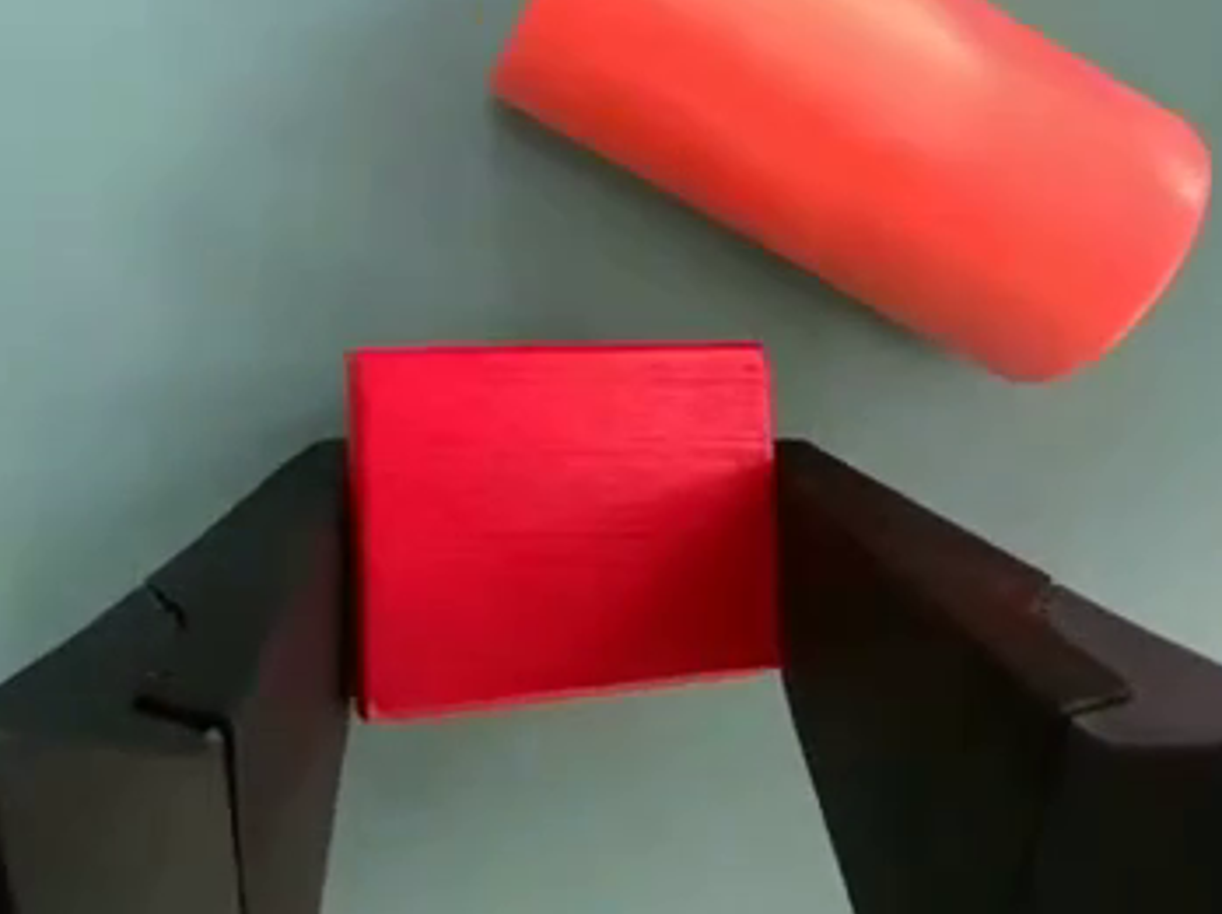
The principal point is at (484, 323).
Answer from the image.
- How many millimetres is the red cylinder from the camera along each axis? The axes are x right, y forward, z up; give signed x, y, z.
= (23, 96, 22)
